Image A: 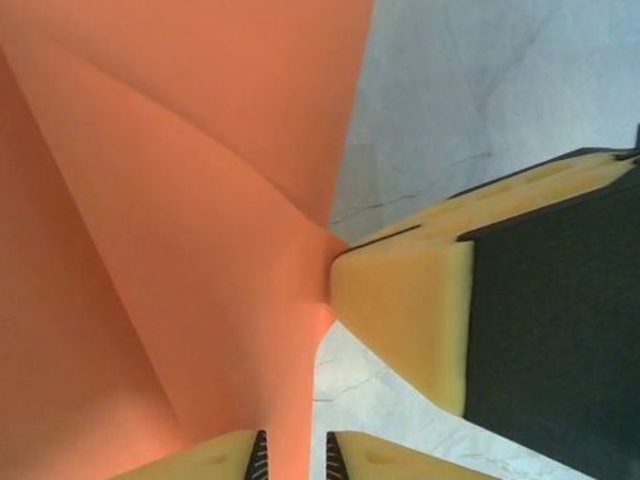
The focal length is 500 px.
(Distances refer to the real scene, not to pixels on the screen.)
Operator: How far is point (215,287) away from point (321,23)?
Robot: about 7.0 cm
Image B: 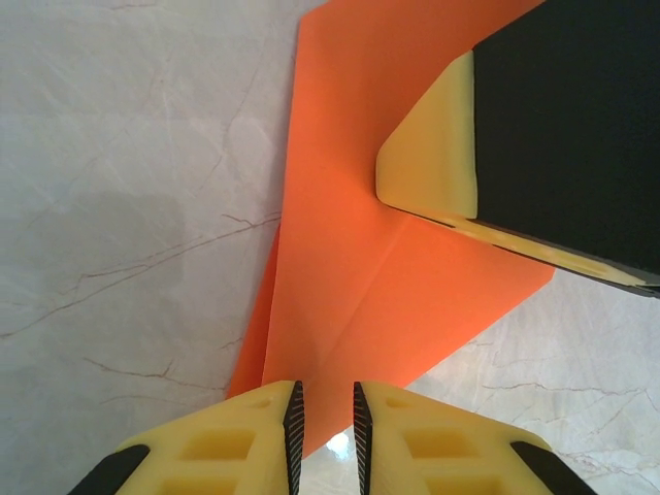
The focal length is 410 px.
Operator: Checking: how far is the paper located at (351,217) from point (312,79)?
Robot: about 3.7 cm
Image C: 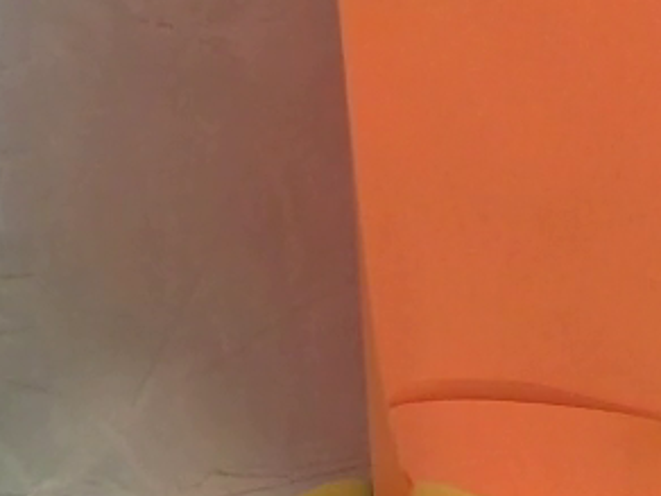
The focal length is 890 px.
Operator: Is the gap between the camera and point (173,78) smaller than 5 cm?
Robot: no
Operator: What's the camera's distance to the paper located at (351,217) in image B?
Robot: about 11.0 cm
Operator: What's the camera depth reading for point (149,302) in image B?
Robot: about 8.8 cm
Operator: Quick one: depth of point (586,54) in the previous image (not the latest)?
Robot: about 6.4 cm
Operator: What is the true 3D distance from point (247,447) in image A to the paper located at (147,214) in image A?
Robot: about 4.9 cm
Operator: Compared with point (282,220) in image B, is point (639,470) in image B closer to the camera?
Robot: no
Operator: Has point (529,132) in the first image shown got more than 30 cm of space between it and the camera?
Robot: no
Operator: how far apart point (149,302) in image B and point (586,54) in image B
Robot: about 9.4 cm
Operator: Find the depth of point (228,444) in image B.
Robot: about 7.0 cm
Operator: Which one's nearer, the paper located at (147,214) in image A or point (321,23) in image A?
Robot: the paper located at (147,214) in image A
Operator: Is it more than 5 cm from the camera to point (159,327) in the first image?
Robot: yes
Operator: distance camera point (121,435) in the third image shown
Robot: about 11.4 cm
